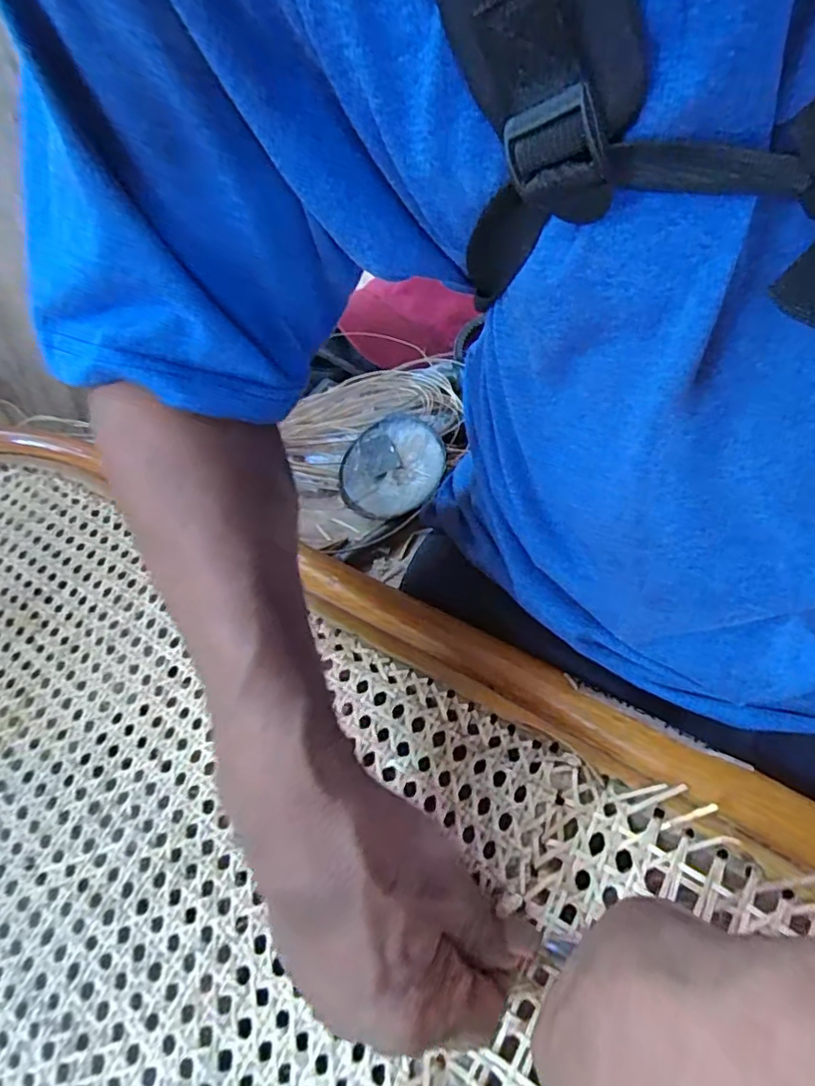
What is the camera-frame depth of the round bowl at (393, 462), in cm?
49.9
